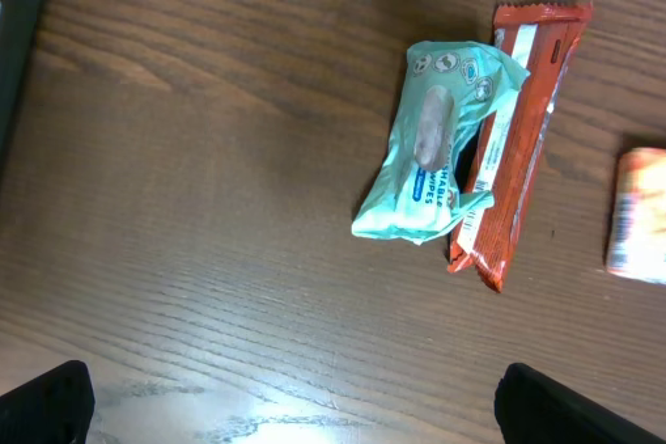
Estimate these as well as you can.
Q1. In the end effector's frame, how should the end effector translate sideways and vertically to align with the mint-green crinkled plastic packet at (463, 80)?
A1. 0.090 m right, 0.048 m up

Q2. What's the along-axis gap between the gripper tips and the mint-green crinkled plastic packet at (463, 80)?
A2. 0.164 m

